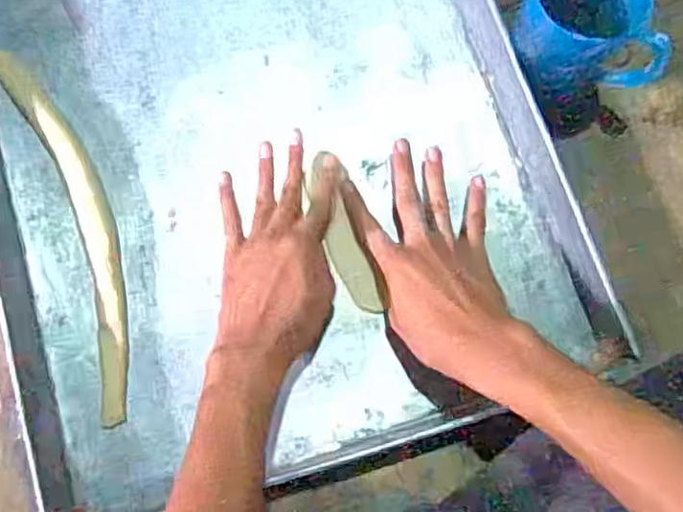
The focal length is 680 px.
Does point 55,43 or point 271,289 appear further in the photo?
point 55,43

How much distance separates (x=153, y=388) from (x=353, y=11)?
0.347 meters

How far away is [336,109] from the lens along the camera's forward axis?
0.549 metres

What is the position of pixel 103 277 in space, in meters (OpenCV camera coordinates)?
(-0.182, 0.016, 0.507)

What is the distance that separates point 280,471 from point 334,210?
0.196 m

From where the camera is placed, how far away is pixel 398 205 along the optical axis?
20.56 inches

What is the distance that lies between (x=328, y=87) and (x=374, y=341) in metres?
0.209

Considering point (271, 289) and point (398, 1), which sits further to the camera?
point (398, 1)

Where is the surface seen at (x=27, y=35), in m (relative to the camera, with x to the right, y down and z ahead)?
(-0.257, -0.180, 0.523)

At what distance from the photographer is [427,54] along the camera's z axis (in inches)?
21.95

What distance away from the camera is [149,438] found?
0.496 metres

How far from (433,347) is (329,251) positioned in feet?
0.402

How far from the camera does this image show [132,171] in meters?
0.528

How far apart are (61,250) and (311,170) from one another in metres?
0.206

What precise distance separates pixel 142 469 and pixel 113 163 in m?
0.232

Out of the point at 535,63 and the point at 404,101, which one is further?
the point at 404,101

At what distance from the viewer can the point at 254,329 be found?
0.450 m

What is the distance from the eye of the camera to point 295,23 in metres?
0.559

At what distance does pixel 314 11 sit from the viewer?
56.2 cm

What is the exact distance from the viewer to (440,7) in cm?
56.2

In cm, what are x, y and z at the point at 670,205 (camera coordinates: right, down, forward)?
(25.8, -4.1, 55.1)
